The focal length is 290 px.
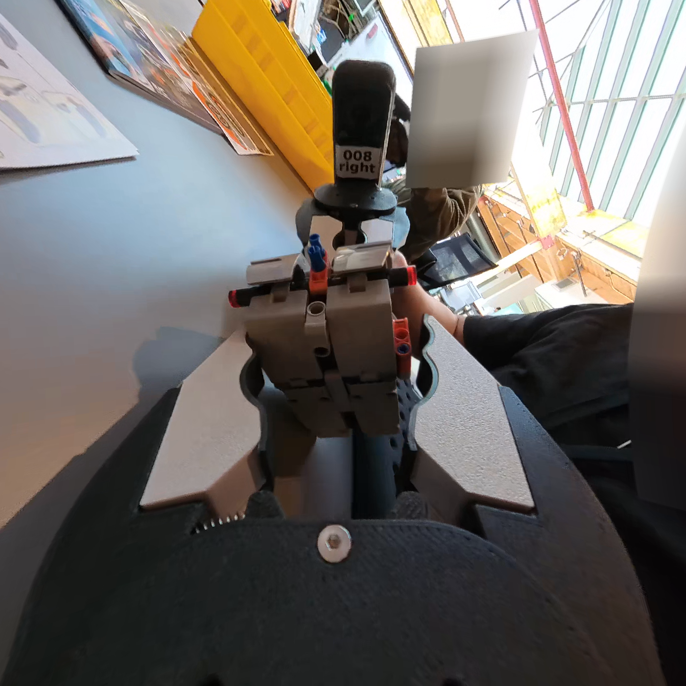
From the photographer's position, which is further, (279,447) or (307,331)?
(279,447)

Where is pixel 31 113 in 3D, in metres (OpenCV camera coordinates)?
(-0.150, -0.111, 0.139)

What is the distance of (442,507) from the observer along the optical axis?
68 millimetres

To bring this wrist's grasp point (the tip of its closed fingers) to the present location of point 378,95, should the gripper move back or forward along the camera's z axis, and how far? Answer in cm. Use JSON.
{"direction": "forward", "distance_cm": 4.9}

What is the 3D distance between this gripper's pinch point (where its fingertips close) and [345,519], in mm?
126

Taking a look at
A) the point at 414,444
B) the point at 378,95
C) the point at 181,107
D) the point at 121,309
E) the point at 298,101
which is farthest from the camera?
the point at 298,101

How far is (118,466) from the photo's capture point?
6.7 centimetres

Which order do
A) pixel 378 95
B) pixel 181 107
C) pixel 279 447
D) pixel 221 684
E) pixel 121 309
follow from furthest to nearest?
pixel 181 107
pixel 378 95
pixel 279 447
pixel 121 309
pixel 221 684

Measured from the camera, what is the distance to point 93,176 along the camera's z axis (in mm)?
152

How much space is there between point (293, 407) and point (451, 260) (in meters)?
1.471

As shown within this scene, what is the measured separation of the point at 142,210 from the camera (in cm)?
16.7

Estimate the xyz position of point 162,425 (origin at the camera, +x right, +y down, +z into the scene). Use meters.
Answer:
(-0.048, 0.022, 0.077)

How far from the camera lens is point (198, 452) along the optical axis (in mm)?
70

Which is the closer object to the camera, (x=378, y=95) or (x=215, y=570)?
(x=215, y=570)

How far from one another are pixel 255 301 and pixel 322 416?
70 mm

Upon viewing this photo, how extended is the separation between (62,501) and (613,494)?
0.328 m

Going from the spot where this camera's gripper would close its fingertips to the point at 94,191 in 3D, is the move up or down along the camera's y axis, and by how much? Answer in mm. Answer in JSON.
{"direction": "up", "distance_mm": 63}

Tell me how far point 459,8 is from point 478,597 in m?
7.010

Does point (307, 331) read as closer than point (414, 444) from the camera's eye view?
No

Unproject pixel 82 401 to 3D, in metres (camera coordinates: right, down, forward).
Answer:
(-0.092, 0.021, 0.101)

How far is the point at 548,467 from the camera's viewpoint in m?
0.066

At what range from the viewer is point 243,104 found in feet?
1.440

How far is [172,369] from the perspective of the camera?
0.441ft

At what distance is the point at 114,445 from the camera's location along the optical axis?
0.103 metres

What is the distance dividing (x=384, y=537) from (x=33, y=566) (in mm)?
96

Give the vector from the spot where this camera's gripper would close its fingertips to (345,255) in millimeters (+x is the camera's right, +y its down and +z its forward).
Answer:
(2, -22, -33)

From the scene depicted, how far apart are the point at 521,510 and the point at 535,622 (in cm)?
2.0
